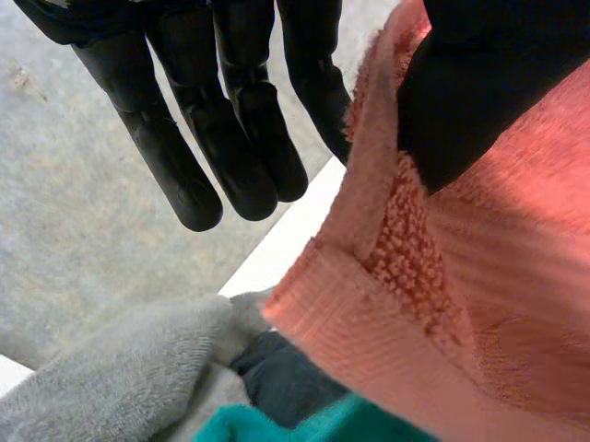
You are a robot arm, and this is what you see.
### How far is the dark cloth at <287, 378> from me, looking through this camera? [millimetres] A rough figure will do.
264

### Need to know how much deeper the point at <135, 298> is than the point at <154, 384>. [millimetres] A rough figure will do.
355

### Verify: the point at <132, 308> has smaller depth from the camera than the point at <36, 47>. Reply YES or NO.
NO

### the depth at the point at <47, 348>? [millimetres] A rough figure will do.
546

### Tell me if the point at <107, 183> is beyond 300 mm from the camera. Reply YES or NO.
YES

